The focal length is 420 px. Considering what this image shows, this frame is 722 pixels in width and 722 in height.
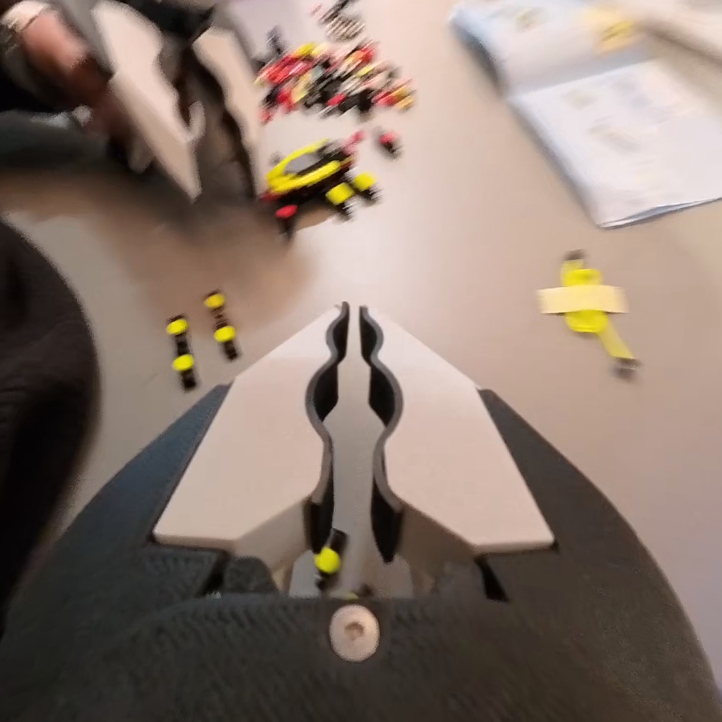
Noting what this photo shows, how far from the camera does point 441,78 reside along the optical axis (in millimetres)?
320

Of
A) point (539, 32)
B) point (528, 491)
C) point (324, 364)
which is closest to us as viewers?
point (528, 491)

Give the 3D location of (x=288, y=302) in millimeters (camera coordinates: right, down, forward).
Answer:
(-41, -34, 235)

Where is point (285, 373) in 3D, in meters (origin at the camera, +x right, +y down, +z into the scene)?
(-0.018, 0.003, 0.099)

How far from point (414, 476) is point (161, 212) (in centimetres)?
28.1

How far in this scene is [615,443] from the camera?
183 millimetres

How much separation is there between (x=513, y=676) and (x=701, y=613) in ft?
0.518

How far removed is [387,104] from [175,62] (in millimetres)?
148

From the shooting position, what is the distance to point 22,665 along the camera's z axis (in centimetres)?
5.1

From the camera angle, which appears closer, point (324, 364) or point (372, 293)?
point (324, 364)

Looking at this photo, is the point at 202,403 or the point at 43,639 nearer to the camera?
the point at 43,639

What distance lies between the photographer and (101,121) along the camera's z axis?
260 mm

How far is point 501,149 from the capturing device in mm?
275

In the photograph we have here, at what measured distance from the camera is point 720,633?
0.151m

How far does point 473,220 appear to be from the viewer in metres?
0.249

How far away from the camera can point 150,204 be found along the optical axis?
285 millimetres

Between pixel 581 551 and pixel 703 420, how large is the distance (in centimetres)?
16.6

